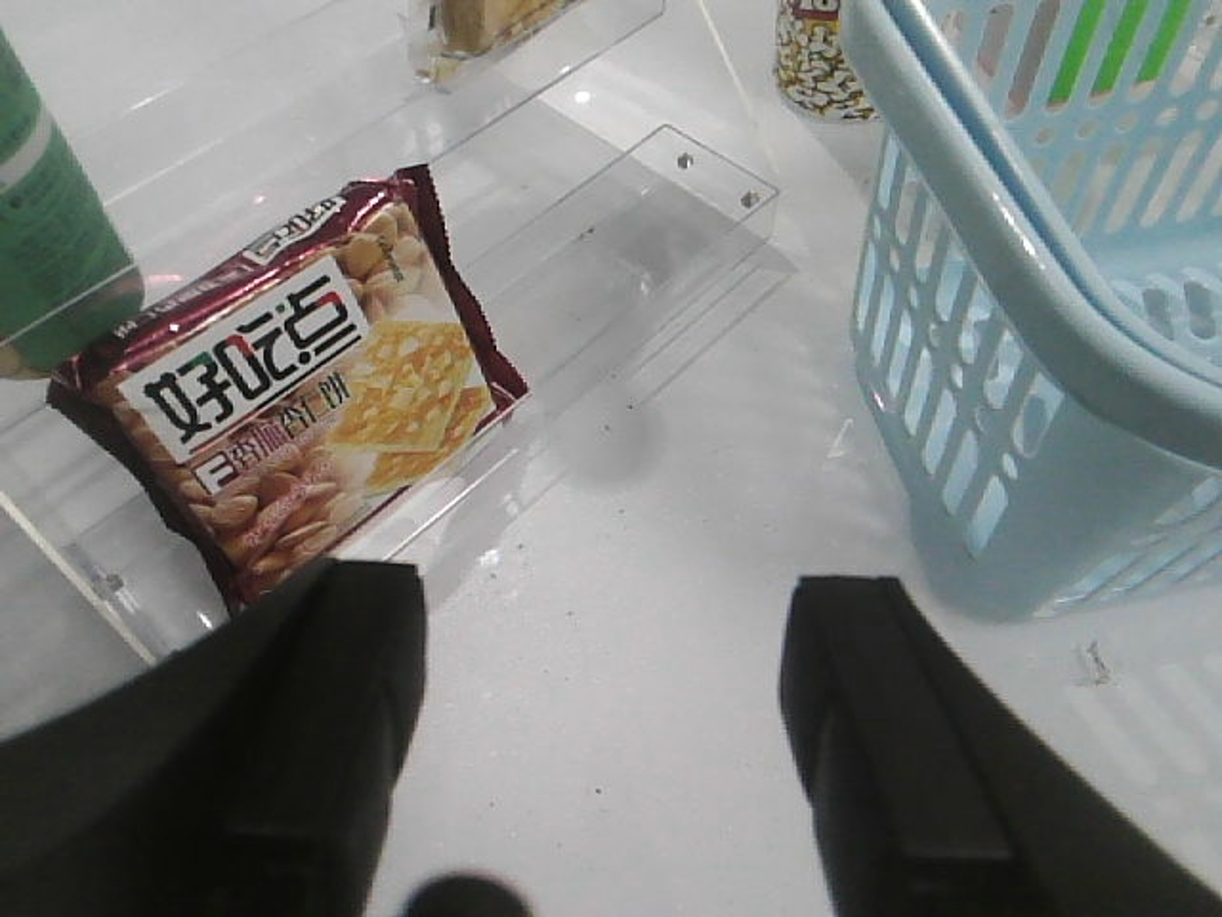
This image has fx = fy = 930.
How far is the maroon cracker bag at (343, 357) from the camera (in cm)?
33.1
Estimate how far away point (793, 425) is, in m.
0.424
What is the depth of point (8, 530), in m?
0.399
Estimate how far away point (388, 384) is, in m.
0.353
